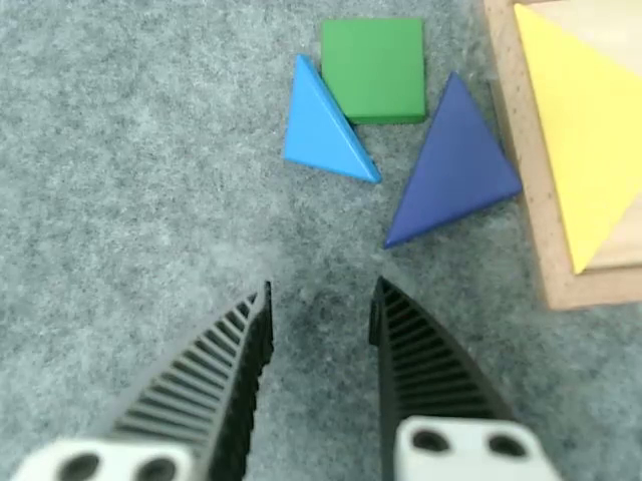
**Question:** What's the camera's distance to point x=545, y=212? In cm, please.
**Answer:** About 14.5 cm

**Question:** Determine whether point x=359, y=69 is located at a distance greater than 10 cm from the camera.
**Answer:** Yep

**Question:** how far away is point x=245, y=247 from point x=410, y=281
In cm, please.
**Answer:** About 5.7 cm

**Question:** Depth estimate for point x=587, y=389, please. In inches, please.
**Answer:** About 5.5 in

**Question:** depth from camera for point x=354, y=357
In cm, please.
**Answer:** About 14.4 cm

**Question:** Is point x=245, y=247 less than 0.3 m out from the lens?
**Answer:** Yep

